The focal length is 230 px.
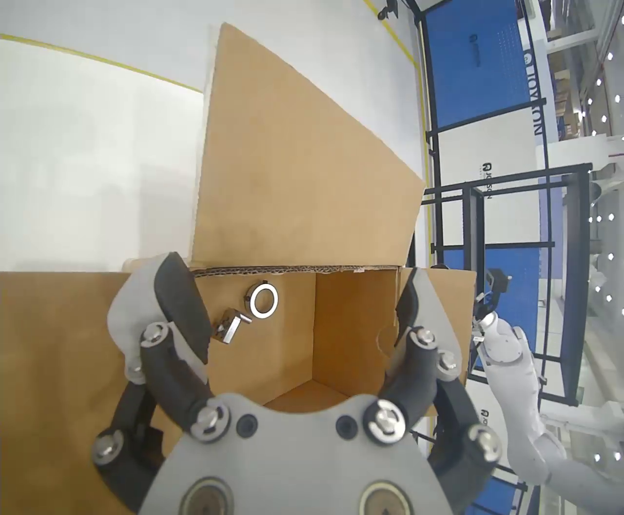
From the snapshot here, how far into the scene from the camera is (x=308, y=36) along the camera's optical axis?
130.9 centimetres

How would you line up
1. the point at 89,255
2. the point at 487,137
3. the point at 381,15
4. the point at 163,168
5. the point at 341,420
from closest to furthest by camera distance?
the point at 341,420 → the point at 89,255 → the point at 163,168 → the point at 381,15 → the point at 487,137

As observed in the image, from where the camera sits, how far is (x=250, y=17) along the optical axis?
1.038m

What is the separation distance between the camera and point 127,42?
2.373 feet

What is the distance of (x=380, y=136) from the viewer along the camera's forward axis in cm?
191.8

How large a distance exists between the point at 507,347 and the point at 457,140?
2.759 m

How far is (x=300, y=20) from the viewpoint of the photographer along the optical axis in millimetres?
1253

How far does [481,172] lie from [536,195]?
1.771 ft

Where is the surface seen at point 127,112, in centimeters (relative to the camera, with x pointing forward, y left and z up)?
(22.6, 17.4, 15.2)

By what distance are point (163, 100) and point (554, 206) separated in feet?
10.323

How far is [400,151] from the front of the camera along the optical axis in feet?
7.176

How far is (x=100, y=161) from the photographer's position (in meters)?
0.212

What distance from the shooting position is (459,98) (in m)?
2.391

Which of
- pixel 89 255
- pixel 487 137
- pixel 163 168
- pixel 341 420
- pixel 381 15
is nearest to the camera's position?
pixel 341 420

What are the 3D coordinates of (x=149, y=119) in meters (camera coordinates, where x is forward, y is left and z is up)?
(0.239, 0.159, 0.151)

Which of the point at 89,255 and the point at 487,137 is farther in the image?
the point at 487,137

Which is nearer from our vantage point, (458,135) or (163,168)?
(163,168)

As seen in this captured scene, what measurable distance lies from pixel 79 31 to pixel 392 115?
2175 millimetres

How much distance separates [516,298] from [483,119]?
188.0 centimetres

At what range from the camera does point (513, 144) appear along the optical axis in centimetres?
213.8

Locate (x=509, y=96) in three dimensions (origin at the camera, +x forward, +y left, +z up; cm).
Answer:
(208.8, -206.8, 161.6)

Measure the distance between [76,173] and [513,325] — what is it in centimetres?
332.5
